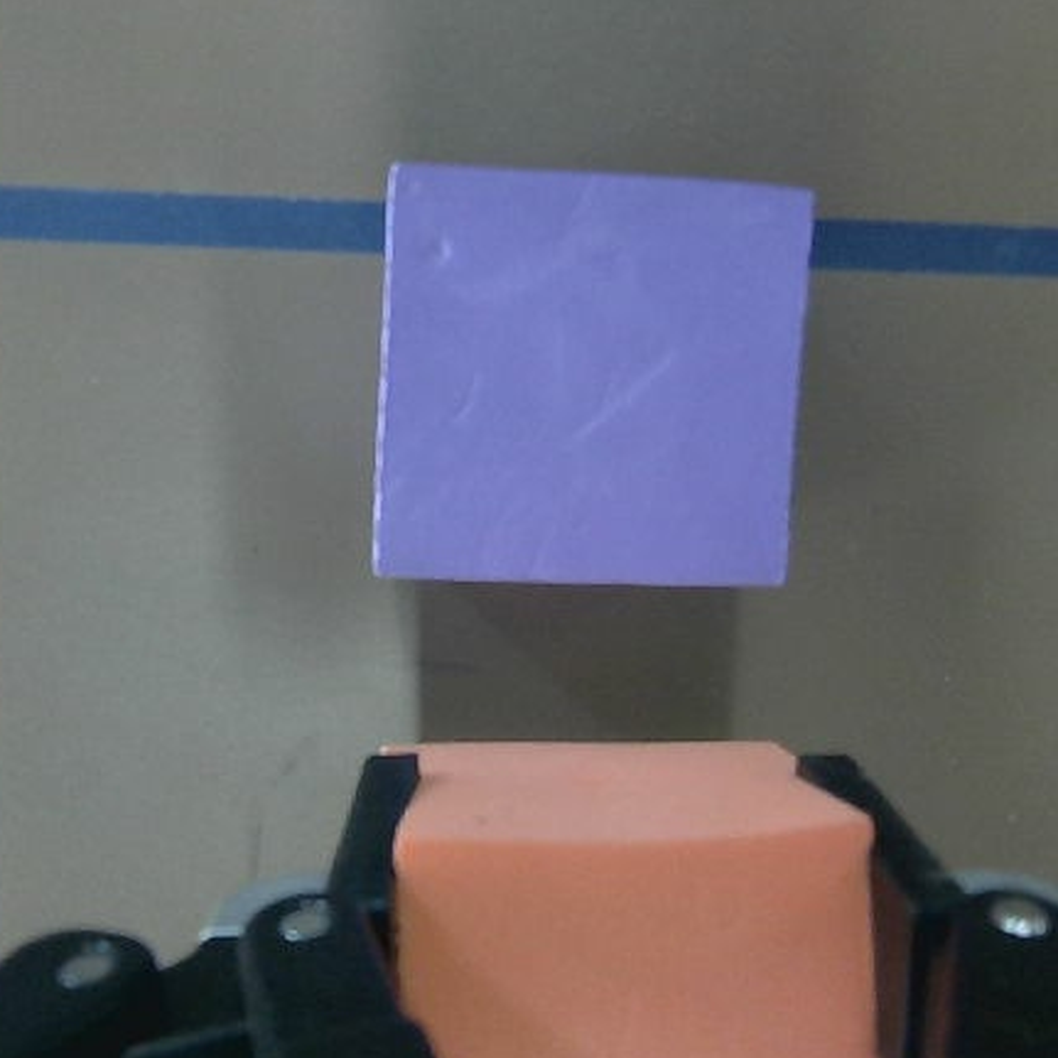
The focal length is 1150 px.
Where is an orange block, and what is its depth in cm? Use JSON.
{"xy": [637, 943], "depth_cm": 12.6}
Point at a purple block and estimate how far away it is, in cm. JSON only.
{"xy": [592, 332], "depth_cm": 16.6}
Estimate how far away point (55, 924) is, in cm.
23.1
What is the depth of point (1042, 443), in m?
0.236
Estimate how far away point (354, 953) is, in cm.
10.7
